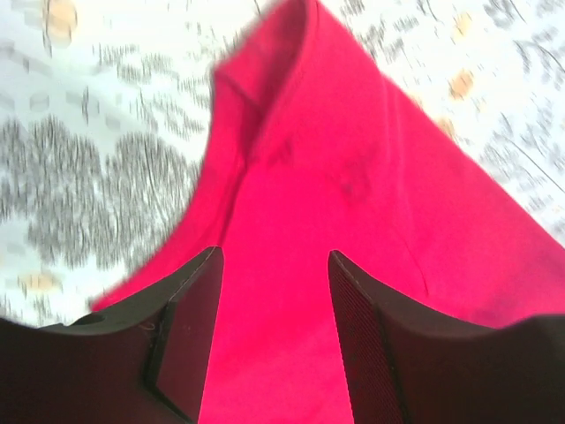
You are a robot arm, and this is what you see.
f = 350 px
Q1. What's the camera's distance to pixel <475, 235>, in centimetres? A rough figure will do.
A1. About 31 centimetres.

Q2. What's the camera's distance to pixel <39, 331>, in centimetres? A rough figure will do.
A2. About 4 centimetres.

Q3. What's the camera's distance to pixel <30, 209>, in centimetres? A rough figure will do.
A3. About 16 centimetres.

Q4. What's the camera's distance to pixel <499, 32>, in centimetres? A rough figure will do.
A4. About 23 centimetres.

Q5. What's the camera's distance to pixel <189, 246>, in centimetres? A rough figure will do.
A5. About 20 centimetres.

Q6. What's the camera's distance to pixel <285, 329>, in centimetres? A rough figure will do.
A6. About 27 centimetres.

